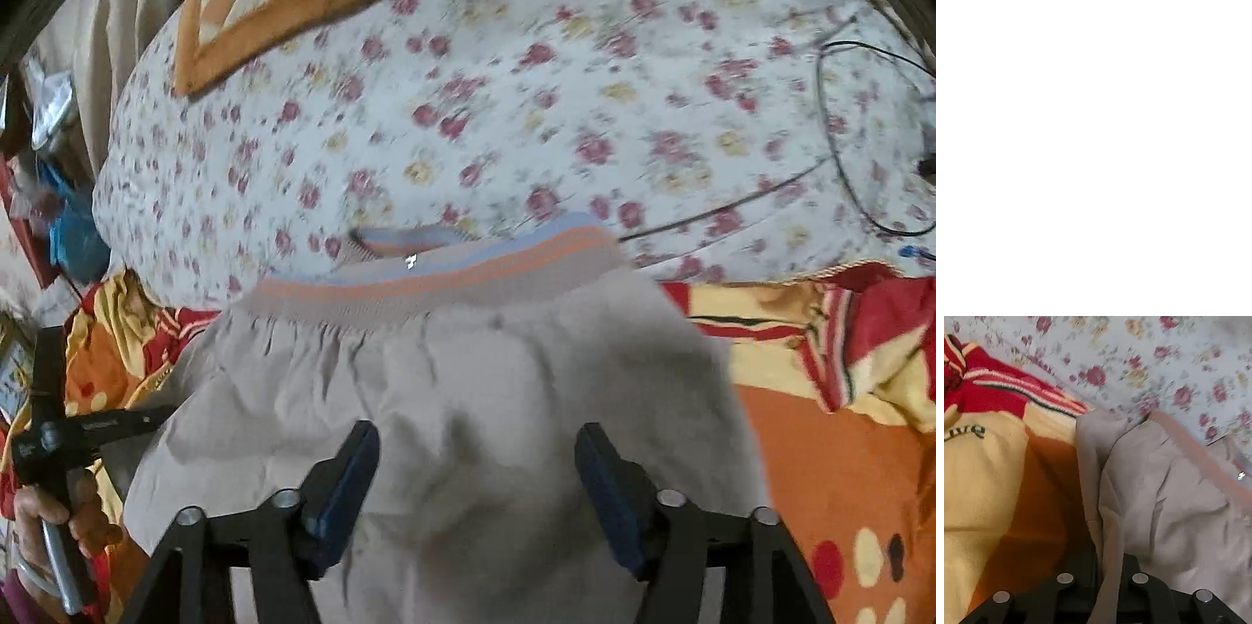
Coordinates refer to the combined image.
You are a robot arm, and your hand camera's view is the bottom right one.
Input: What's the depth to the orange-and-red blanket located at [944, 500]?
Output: 11.5 centimeters
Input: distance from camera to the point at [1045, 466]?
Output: 17.3 centimeters
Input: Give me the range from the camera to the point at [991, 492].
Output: 13.7 centimeters
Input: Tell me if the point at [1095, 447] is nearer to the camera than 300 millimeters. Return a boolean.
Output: true
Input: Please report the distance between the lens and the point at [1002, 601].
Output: 5.8 centimeters
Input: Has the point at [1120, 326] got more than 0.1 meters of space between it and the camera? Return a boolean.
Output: true
